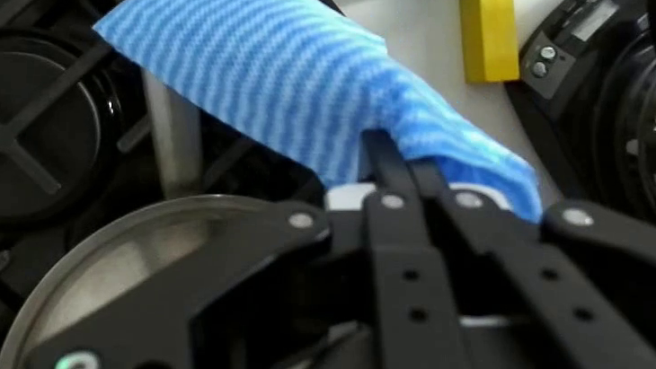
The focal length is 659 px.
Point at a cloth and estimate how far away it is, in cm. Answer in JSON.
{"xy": [252, 51], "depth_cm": 19.0}
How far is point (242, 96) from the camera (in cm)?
18.9
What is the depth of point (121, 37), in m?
0.211
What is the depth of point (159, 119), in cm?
30.7
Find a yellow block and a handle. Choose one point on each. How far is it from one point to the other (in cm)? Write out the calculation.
Yellow block: at (489, 33), depth ~ 44.1 cm
Handle: at (176, 140), depth ~ 30.7 cm
Difference in the image plane ~ 19.9 cm
Depth difference = 44.1 - 30.7 = 13.4 cm
Total distance = sqrt(difference in the image plane**2 + depth difference**2) = sqrt(19.9**2 + 13.4**2) = 24.0 cm
